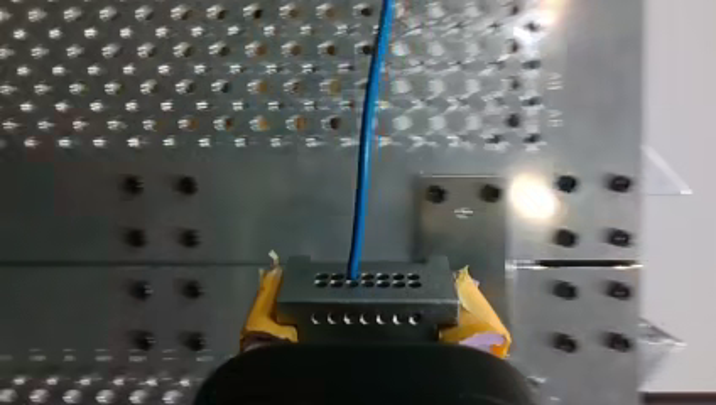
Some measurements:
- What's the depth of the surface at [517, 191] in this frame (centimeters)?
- 28.4 centimeters
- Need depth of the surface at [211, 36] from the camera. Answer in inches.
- 11.1 inches
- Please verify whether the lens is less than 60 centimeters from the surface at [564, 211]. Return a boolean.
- true
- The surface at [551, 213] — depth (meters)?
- 0.285 meters
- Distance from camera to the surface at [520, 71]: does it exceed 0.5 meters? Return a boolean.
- false
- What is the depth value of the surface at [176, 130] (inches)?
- 11.3 inches
